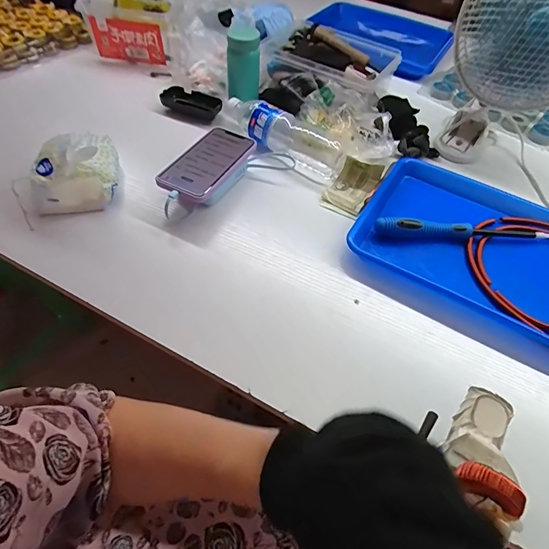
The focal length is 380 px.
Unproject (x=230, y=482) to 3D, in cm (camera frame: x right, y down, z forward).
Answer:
(-2.9, 13.8, 25.4)

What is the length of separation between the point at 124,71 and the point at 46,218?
52.5 cm

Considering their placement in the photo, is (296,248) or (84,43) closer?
(296,248)

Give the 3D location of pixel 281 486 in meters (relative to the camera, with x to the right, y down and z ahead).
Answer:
(0.004, 0.130, 0.234)

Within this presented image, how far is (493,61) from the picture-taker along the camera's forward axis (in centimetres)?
54.3

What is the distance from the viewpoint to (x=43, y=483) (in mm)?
227

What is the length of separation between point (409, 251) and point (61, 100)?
85.1 centimetres

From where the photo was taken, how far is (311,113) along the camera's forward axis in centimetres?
66.2

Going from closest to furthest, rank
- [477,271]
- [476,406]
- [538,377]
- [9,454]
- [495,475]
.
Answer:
[9,454]
[495,475]
[476,406]
[538,377]
[477,271]

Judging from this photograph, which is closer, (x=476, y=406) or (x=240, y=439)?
(x=240, y=439)

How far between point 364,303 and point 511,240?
270 mm

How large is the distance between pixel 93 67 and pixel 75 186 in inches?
18.78

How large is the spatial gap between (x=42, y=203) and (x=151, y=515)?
418mm

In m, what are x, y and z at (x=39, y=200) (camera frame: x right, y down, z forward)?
(-0.312, -0.098, 0.506)

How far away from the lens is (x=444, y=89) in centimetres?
84.5

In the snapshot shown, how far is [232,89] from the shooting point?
72.6 centimetres

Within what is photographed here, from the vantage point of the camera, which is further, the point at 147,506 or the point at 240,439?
the point at 147,506

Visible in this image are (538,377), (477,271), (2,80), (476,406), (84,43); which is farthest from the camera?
(84,43)

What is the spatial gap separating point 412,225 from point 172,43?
0.710 m

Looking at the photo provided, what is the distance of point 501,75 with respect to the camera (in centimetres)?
55.1

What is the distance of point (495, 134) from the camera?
737 millimetres

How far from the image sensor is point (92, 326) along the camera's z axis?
119.6cm

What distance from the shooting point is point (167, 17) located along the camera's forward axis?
80.9cm
